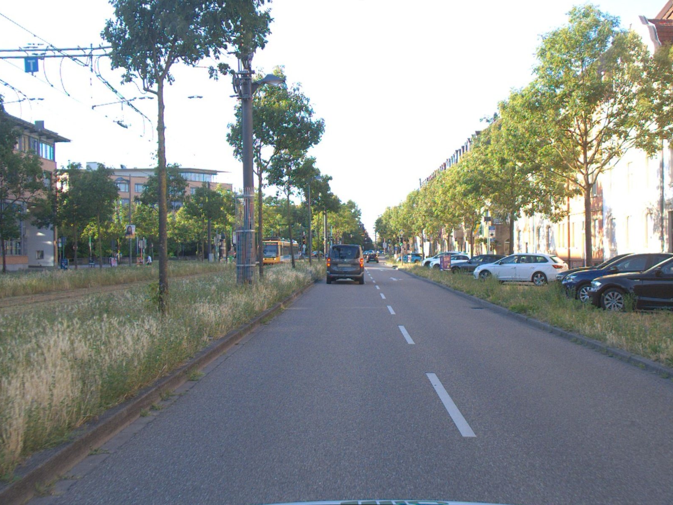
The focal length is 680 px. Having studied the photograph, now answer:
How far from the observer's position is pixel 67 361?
6224mm

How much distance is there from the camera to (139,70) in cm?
1212

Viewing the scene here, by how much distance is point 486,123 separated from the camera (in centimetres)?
3582

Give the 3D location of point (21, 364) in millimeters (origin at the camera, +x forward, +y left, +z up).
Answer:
(6151, 2803, -950)

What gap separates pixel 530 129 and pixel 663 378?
16.6m

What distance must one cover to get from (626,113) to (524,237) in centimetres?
4576

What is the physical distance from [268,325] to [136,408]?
7932 millimetres

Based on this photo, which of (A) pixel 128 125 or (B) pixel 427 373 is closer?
(B) pixel 427 373

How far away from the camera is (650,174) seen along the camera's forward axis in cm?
3949

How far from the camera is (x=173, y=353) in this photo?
831cm

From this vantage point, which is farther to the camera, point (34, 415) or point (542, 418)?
point (542, 418)

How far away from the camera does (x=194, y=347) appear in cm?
947

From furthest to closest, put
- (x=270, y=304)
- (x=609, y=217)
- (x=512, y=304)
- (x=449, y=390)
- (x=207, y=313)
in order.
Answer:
(x=609, y=217), (x=512, y=304), (x=270, y=304), (x=207, y=313), (x=449, y=390)

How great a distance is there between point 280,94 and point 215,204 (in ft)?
132

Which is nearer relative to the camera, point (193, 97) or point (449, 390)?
point (449, 390)

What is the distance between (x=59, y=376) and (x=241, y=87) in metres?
14.1

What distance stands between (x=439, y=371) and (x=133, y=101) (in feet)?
46.0

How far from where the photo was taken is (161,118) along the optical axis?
12.1m

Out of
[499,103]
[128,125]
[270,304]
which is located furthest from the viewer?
[499,103]

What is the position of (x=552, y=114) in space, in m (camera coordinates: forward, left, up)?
(28.21, -9.04, 5.52)

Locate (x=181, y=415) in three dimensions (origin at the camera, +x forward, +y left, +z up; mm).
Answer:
(6438, 1454, -1459)

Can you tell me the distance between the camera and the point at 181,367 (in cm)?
812

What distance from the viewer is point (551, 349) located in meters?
10.8
